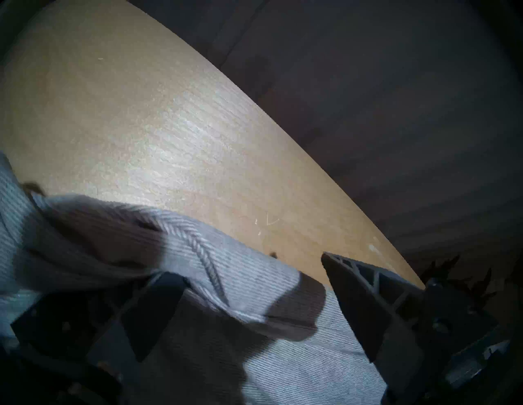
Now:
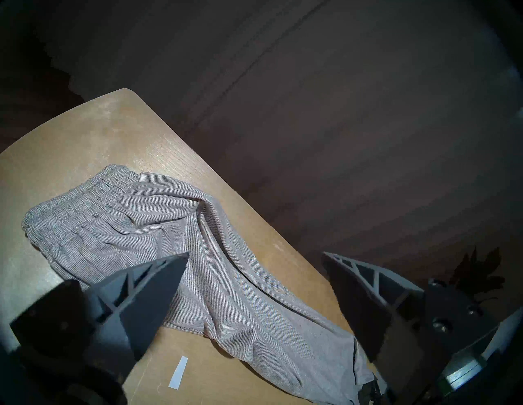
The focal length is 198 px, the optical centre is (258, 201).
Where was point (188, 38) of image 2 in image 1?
out of view
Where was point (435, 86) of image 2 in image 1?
out of view
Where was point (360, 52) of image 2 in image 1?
out of view
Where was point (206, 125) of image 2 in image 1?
[237, 58]
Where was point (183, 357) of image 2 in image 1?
out of view
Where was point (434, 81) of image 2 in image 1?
out of view
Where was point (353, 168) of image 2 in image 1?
[447, 114]
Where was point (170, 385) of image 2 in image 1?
out of view
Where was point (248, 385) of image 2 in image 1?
out of view
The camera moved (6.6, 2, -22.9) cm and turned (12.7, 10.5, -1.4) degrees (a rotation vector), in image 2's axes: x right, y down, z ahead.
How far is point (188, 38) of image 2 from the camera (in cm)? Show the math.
Same point in image 1: out of view, so can't triangulate
Estimated depth ≈ 69.0 cm
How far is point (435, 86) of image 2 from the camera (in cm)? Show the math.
Same point in image 1: out of view, so can't triangulate
Estimated depth ≈ 60.7 cm
